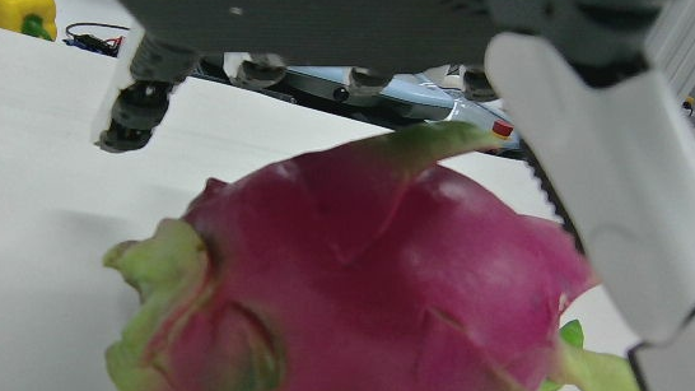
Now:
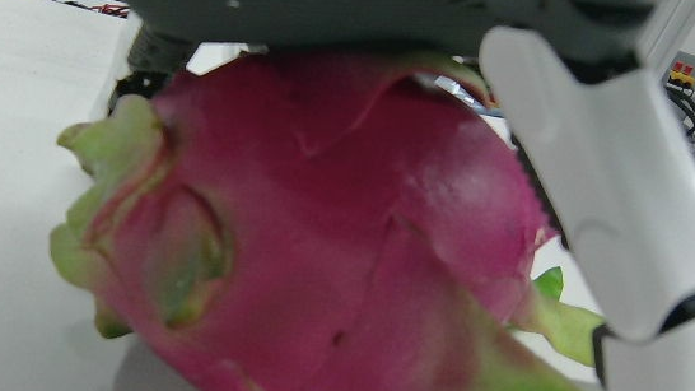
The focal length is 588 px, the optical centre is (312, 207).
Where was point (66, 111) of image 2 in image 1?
[102, 176]
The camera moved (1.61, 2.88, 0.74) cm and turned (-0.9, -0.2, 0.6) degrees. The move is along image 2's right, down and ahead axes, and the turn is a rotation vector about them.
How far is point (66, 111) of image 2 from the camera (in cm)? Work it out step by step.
In image 1: (102, 176)
Lens distortion: small
With the camera's turn undone = (102, 176) rotated by (0.9, 0.2, -0.6) degrees = (104, 169)
Parallax in y = 169 - 111 = 58 px
Pixels from centre = 169 - 207 = -38 px
Depth = (focal length * move down - pixels from centre * move ahead) / parallax = (588 * 2.88 - (-38) * 0.74) / 58 = (1693.44 - (-28.12)) / 58 = 1721.56 / 58 = 29.7 cm
